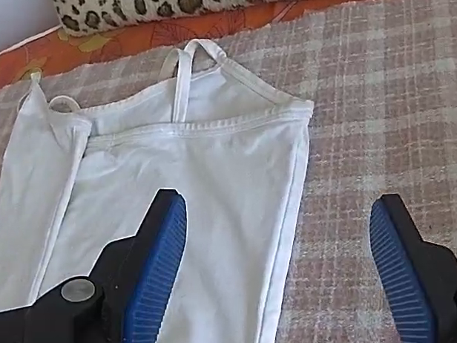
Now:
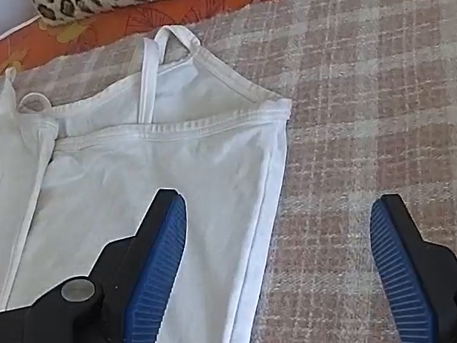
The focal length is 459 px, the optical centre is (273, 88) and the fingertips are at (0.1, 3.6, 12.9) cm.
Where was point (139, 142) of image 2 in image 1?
[173, 138]
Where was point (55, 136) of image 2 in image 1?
[88, 134]
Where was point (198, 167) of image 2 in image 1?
[231, 158]
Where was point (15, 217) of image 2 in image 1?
[49, 206]
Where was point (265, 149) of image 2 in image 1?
[293, 140]
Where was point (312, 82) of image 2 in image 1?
[329, 89]
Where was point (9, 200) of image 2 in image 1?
[41, 191]
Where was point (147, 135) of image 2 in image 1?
[181, 132]
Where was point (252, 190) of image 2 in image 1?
[282, 174]
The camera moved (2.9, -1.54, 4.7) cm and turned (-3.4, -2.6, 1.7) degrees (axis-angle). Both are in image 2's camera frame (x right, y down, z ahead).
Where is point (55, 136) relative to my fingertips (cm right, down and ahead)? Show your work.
Match in image 1: (88, 134)
Lens distortion: too large to triangulate
Depth by eye: about 32.0 cm
Right of the camera: about -16.6 cm
Down from the camera: about 3.7 cm
Offset = (right, down, depth) - fingertips = (-16.6, 3.7, 32.0) - (0.1, 3.6, 12.9) = (-16.7, 0.1, 19.1) cm
Would closing now pinch that exact spot? no
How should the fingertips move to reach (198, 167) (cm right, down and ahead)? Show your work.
Match in image 1: (231, 158)
Lens distortion: small
Without the rotation = (231, 158) rotated by (3.4, 2.6, -1.7) degrees = (254, 131)
Shift in x = 254 - 198 = 56 px
Pixels from centre = 254 - 273 = -19 px
Depth = (focal length * move right - pixels from centre * move ahead) / shift = (459 * 2.9 - (-19) * 4.7) / 56 = (1331.1 - (-89.3)) / 56 = 1420.4 / 56 = 25.4 cm
Right of the camera = (x - centre x) * depth / focal length = (198 - 273) * 25.4 / 459 = -4.2 cm
Down from the camera = (y - centre y) * depth / focal length = (167 - 88) * 25.4 / 459 = 4.4 cm
Offset = (right, down, depth) - fingertips = (-4.2, 4.4, 25.4) - (0.1, 3.6, 12.9) = (-4.3, 0.8, 12.5) cm
Would closing now pinch that exact spot? no
